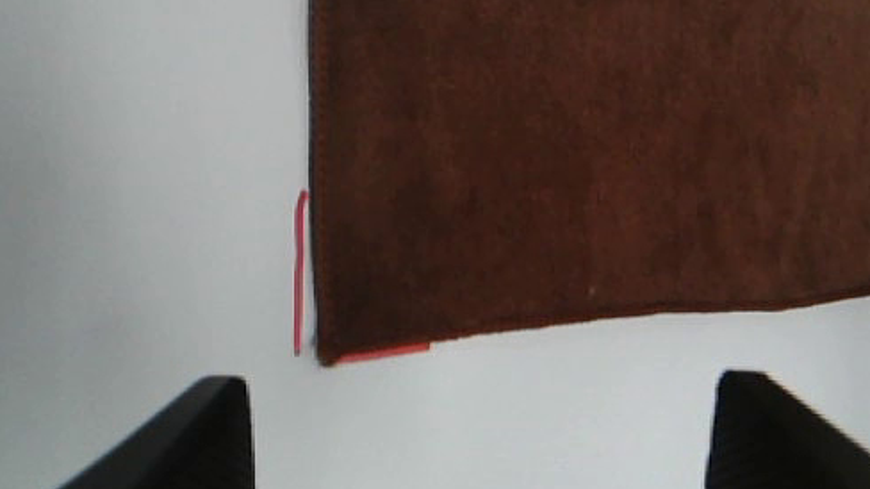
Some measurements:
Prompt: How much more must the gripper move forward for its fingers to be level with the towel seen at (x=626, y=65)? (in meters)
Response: 0.176 m more.

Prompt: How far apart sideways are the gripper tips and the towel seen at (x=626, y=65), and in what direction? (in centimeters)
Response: Around 4.9 cm to the right.

